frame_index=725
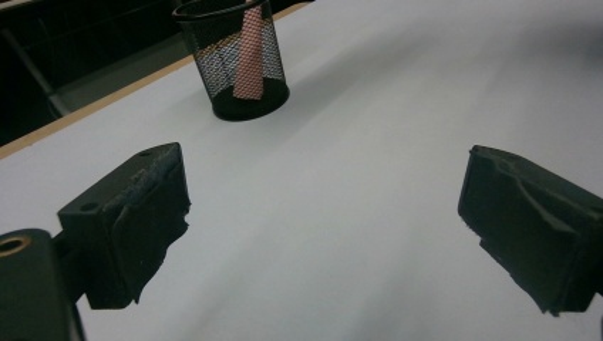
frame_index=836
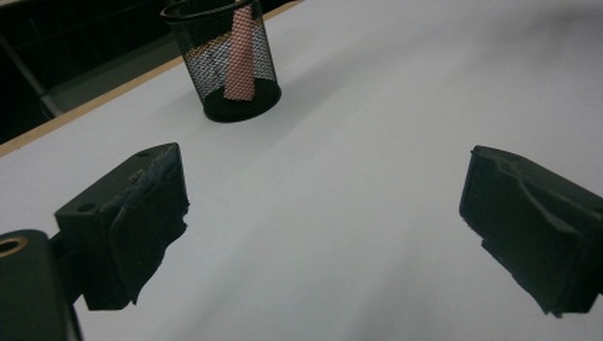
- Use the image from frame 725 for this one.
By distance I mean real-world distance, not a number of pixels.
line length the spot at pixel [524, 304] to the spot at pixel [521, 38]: 33.1 centimeters
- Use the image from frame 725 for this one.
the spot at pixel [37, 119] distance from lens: 135.1 centimeters
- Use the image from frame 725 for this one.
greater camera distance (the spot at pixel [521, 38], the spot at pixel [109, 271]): The spot at pixel [521, 38]
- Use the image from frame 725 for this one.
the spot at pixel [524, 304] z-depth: 13.6 centimeters
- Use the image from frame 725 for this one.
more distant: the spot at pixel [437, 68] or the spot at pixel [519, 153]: The spot at pixel [437, 68]
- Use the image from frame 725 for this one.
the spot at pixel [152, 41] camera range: 167.6 centimeters
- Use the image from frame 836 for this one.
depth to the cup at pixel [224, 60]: 26.6 centimeters
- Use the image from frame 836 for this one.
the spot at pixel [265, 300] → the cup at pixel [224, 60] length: 20.1 centimeters
